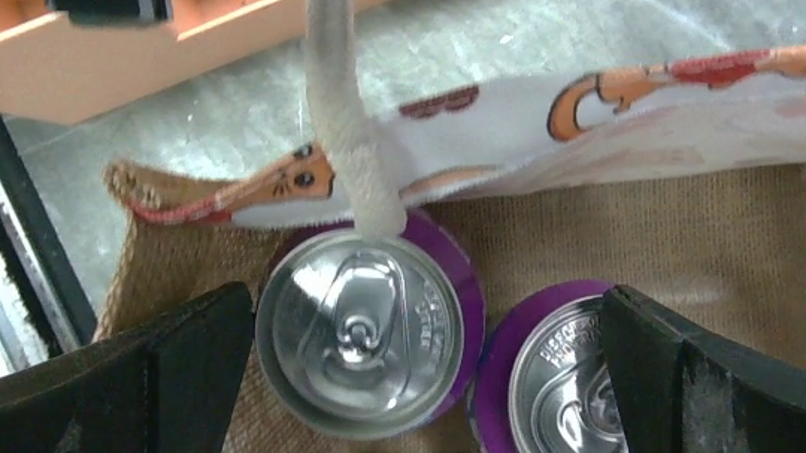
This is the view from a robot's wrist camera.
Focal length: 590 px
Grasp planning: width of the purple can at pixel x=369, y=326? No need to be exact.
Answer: 6 centimetres
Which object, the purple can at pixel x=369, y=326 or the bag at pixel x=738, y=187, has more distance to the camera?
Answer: the bag
